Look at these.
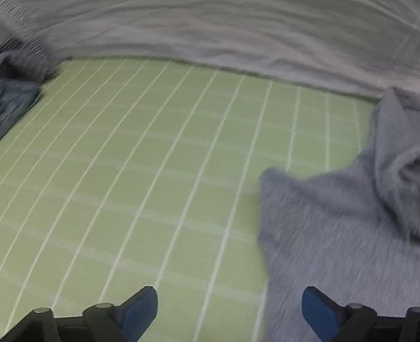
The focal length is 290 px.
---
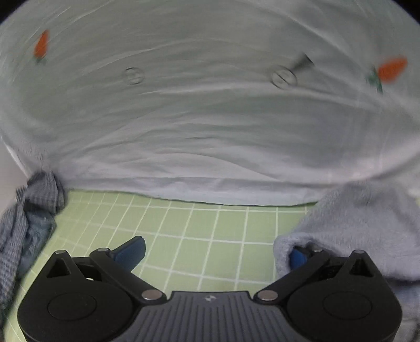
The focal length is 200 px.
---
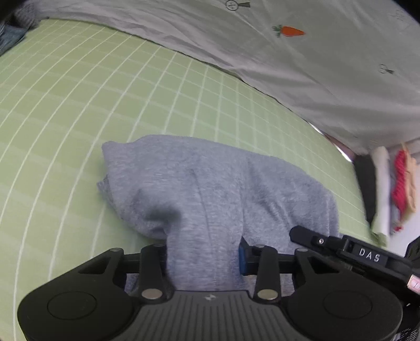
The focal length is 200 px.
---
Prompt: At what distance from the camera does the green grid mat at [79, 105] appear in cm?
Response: The depth is 19.6 cm.

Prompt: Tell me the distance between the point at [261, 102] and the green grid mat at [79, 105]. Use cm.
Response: About 36.8 cm.

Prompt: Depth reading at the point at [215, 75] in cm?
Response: Roughly 36.3 cm from the viewpoint.

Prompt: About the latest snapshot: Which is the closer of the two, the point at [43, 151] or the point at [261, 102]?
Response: The point at [43, 151], it seems.

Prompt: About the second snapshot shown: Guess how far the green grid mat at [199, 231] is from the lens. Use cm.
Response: Approximately 24.1 cm.

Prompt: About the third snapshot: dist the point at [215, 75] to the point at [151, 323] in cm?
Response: About 42.6 cm apart.

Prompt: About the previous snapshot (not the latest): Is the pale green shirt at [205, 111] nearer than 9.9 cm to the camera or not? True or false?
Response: false

